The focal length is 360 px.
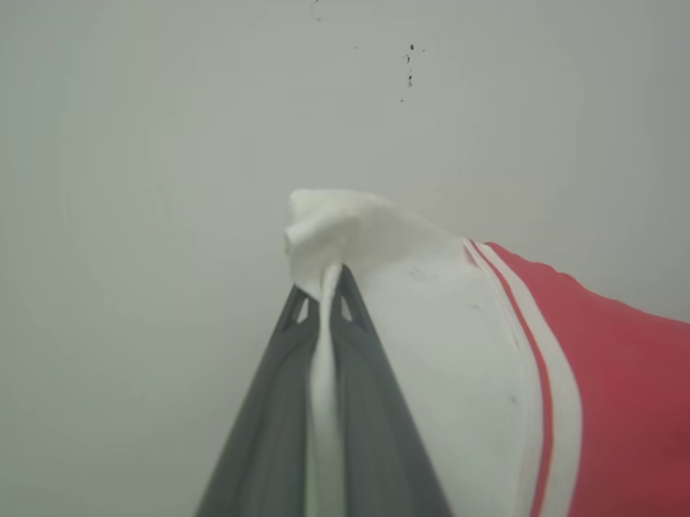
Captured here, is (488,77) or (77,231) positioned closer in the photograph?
(77,231)

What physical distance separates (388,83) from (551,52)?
209 millimetres

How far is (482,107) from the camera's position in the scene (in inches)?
16.86

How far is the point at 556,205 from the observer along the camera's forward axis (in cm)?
37.5

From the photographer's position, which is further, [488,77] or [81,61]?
[488,77]

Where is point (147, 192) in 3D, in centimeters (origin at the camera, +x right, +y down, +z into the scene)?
(-18.2, -6.1, 32.8)

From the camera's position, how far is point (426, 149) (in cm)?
41.0

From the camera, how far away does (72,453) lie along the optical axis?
36.7cm

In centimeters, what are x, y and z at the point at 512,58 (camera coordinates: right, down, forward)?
(20.2, -24.1, 42.9)

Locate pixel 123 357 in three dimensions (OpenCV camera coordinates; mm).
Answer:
(-218, 98, 351)

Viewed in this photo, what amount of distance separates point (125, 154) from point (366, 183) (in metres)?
0.233

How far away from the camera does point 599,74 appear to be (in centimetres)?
43.8

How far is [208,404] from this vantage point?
14.67 inches

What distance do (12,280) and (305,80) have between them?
13.88 inches

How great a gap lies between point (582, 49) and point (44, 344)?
0.682 m

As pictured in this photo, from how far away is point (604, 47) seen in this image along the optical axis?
43.4 centimetres

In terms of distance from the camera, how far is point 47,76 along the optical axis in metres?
0.343

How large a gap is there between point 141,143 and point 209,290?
6.05 inches

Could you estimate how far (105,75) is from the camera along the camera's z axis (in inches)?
13.83

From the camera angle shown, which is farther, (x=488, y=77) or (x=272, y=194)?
(x=488, y=77)

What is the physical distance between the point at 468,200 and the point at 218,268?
26.3 cm
